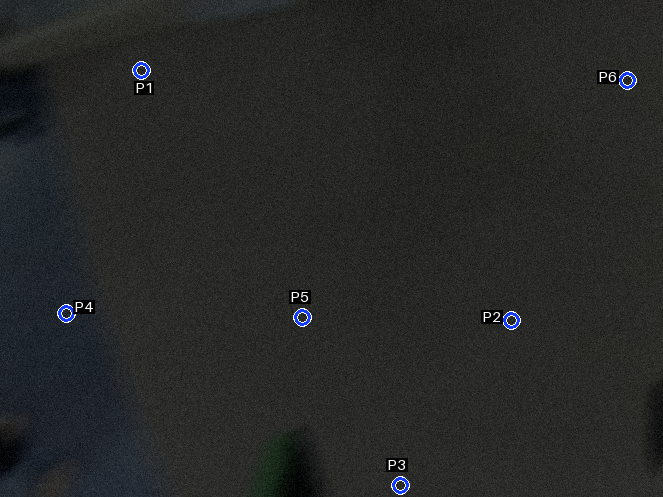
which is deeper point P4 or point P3 point P4
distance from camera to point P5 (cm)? 43.3 cm
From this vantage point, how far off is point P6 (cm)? 34.8 cm
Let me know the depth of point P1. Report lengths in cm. 40.4 cm
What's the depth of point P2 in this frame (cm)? 40.7 cm
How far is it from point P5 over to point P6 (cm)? 26.5 cm
